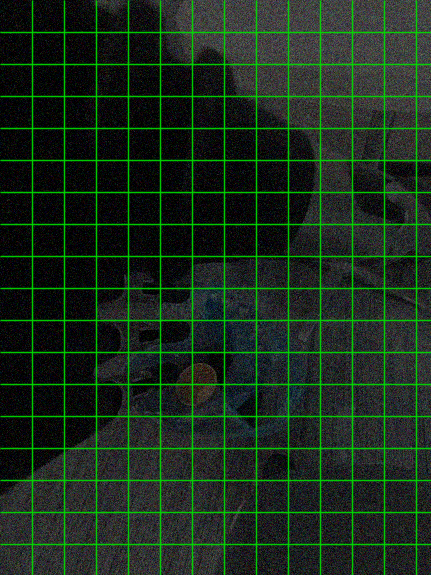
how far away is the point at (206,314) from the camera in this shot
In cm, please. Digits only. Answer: 48.2
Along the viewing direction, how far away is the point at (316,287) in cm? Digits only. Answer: 76.2
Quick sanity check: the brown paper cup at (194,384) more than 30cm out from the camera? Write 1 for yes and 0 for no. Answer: 1
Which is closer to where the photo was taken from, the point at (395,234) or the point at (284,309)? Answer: point at (395,234)
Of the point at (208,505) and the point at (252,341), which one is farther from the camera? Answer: point at (208,505)
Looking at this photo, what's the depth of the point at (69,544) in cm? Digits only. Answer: 50.1
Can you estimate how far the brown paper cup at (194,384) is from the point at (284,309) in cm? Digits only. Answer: 31.7
